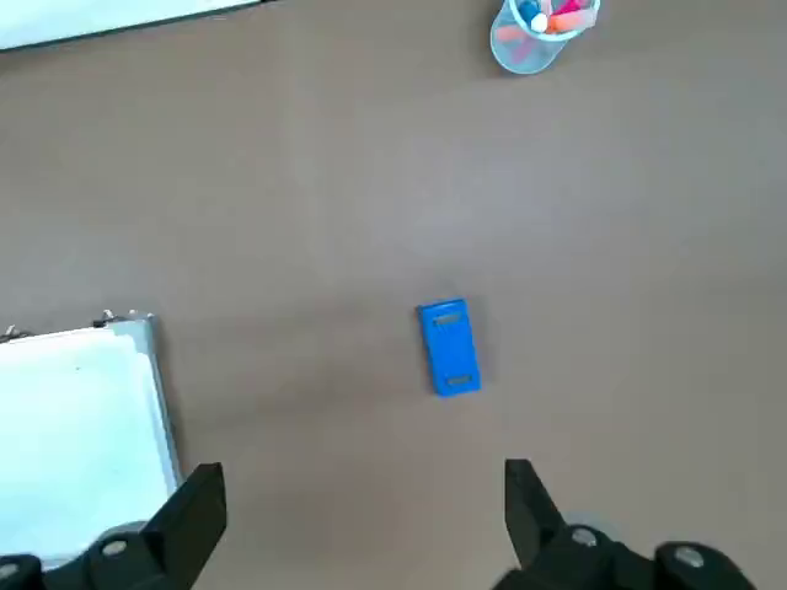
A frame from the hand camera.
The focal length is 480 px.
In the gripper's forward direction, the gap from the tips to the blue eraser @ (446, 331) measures 39.3 cm.
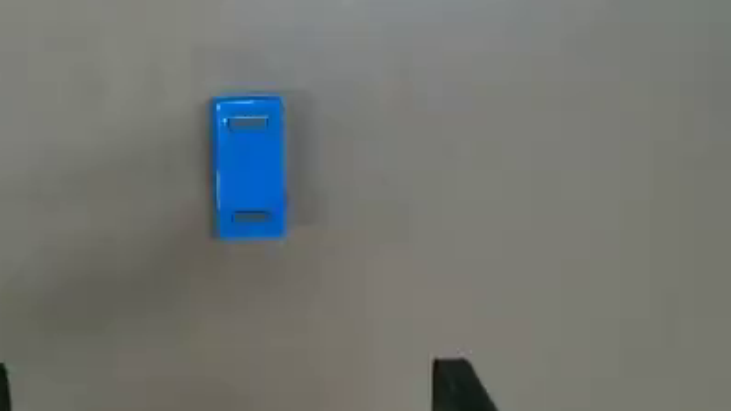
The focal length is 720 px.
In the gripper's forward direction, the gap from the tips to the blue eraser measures 38.5 cm.
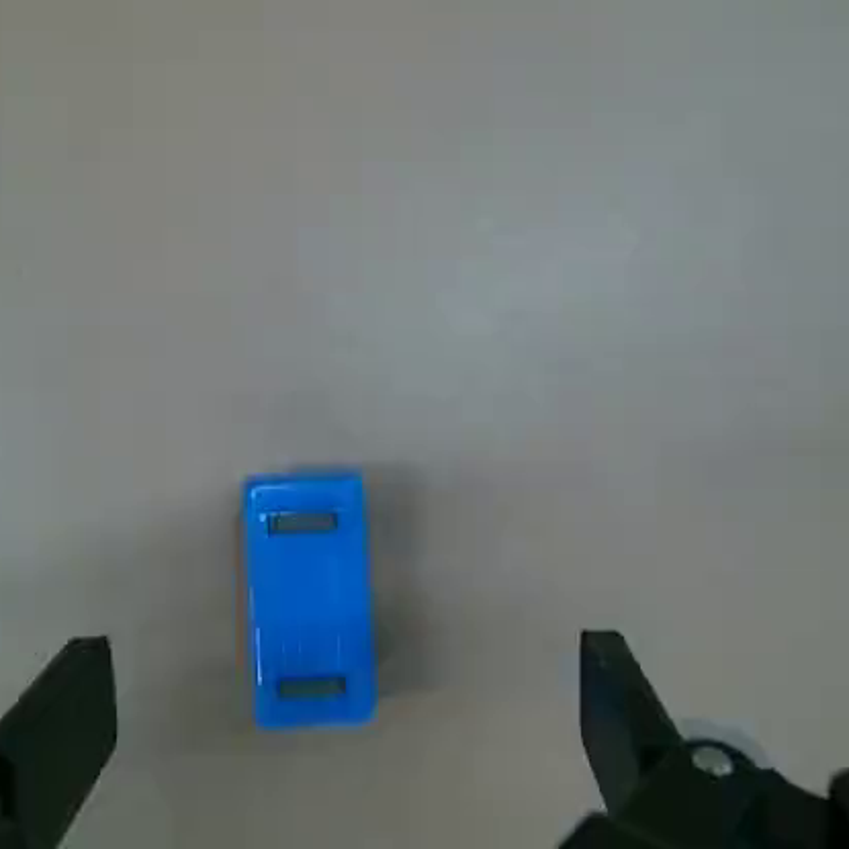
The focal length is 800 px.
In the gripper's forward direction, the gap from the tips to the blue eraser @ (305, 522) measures 18.6 cm.
